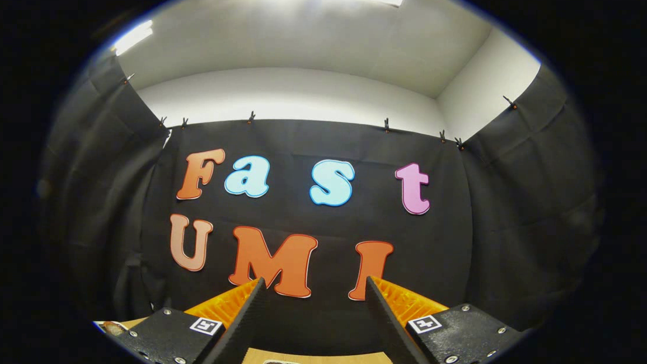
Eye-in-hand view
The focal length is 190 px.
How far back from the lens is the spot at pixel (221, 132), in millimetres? 1062 millimetres
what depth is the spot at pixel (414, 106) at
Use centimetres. 256.8 centimetres
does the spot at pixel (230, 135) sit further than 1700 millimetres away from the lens no
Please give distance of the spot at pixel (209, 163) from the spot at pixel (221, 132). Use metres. 0.272 metres
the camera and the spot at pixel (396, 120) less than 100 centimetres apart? no
